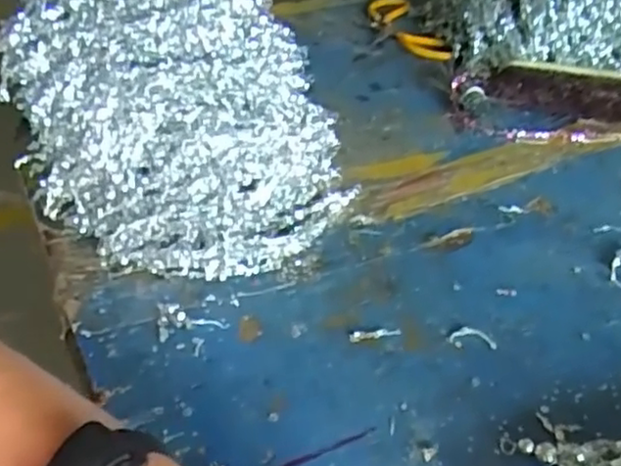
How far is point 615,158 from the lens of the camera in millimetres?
638

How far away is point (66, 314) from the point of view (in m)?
0.46

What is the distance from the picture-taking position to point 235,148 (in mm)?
494

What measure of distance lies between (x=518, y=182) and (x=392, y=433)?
304 mm

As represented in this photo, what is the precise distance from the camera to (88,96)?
46.8 centimetres

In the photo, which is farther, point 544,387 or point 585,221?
point 585,221

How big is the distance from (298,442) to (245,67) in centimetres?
28.0

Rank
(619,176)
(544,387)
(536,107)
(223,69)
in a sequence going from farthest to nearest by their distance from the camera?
(536,107)
(619,176)
(223,69)
(544,387)

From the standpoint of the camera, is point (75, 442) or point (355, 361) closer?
point (75, 442)

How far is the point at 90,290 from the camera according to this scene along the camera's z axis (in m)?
0.48

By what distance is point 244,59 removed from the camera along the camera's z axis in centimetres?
51.1

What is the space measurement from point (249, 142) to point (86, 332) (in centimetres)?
17.5

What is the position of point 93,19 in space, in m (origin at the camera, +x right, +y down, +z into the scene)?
(-0.152, -0.150, 0.473)

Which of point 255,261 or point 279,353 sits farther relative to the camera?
point 255,261

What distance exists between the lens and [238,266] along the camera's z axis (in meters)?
0.49

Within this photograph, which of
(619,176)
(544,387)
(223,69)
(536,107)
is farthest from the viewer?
(536,107)

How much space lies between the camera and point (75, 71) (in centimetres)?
46.9

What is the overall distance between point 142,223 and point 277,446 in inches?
7.93

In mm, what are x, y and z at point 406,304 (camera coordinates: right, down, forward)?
(68, 51, 471)

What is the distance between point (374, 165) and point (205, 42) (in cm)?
20.4

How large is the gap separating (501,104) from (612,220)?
0.593ft

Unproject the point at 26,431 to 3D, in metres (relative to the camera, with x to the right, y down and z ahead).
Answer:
(-0.119, 0.083, 0.286)

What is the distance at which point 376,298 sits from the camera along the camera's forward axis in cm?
47.7
